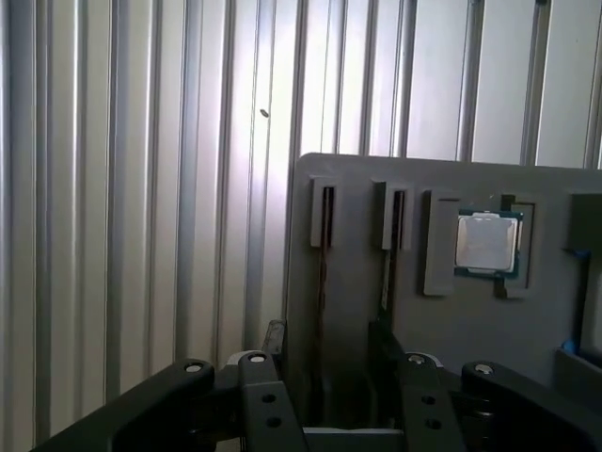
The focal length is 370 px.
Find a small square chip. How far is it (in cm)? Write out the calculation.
Location: (487, 242)
Edges: (485, 277), (490, 212)
Size in pixels = sqrt((490 - 485)^2 + (277 - 212)^2) = 65 px
True size ≈ 3.6 cm
Depth = focal length * true size / size in pixels = 370 * 3.6 / 65 = 20.5 cm
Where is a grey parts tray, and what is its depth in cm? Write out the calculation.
Location: (456, 319)
Edges: (289, 272), (583, 286)
Size in pixels = sqrt((583 - 289)^2 + (286 - 272)^2) = 294 px
True size ≈ 17.3 cm
Depth = focal length * true size / size in pixels = 370 * 17.3 / 294 = 21.8 cm
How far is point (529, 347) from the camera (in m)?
0.22
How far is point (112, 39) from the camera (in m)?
0.20
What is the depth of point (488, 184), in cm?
21.0
